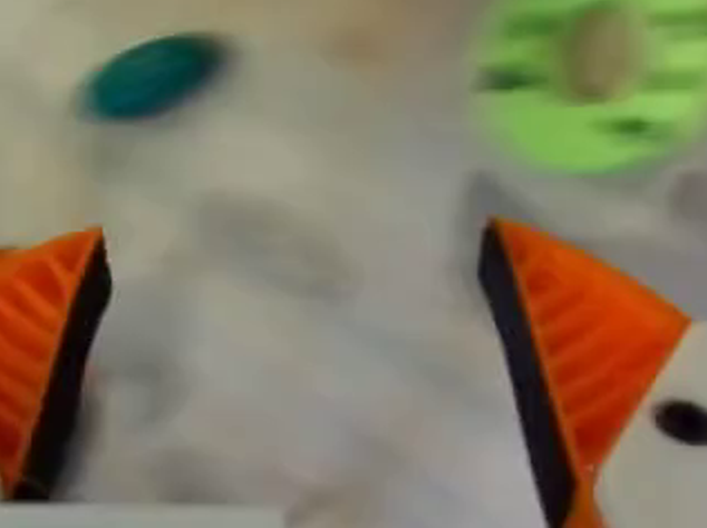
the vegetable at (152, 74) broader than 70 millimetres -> nope
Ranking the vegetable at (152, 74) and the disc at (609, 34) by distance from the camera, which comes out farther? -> The vegetable sits farther back.
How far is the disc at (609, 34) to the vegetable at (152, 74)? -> Best guess: 21.8 centimetres.
